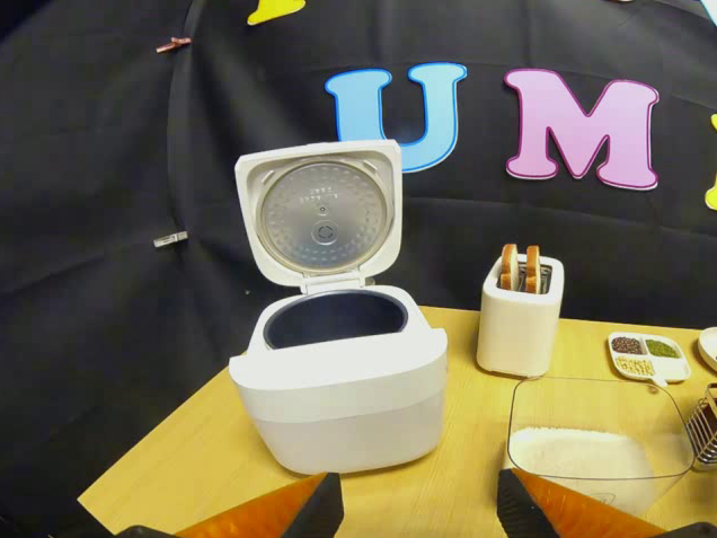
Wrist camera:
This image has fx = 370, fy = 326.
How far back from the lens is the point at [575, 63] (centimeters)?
54.4 centimeters or so.

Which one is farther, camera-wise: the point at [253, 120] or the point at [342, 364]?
That would be the point at [253, 120].

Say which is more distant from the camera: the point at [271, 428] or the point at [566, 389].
The farther one is the point at [566, 389].

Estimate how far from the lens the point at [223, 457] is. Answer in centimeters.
The camera is 42.1 centimeters from the point at [223, 457].

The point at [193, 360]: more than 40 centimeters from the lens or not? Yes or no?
Yes.

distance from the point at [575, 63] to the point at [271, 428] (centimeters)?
I'd say 89.9 centimeters.

